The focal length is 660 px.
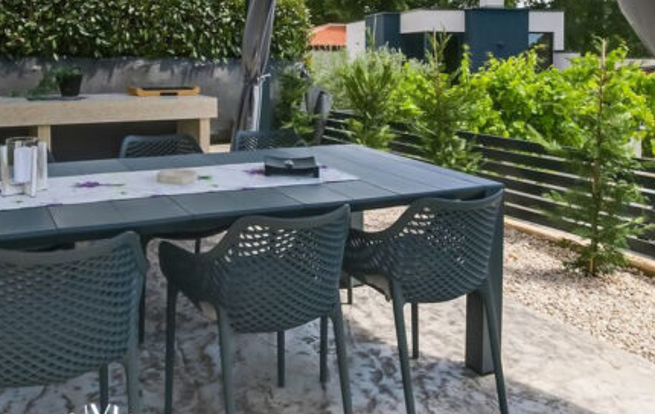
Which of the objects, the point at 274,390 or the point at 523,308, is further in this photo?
the point at 523,308

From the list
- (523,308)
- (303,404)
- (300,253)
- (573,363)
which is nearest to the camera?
(300,253)

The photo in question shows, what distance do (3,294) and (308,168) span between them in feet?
5.13

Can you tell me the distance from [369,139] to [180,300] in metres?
2.89

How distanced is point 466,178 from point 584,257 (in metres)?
1.68

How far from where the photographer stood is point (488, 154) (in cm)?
537

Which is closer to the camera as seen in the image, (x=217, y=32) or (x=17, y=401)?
(x=17, y=401)

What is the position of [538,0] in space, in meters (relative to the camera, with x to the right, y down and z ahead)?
(10.58, -10.60, 34.79)

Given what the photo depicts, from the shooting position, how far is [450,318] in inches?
142

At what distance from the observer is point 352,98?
6.06 m

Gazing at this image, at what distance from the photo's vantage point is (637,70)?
4.83 m

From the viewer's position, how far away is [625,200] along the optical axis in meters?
4.18

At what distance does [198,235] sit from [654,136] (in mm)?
3617

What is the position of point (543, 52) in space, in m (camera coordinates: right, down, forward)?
(5.49, -4.06, 17.86)

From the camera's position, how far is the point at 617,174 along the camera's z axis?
169 inches

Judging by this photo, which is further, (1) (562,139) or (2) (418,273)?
(1) (562,139)

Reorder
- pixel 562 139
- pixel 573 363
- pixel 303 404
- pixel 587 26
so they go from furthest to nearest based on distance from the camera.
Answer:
pixel 587 26
pixel 562 139
pixel 573 363
pixel 303 404

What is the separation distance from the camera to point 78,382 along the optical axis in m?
2.68

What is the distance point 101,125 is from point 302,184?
275cm

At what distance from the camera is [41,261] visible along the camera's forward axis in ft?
5.43

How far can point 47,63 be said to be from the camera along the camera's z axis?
19.5 feet

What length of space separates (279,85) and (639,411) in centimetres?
502

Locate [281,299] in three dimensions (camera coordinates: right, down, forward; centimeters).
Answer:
(-16, 29, 218)
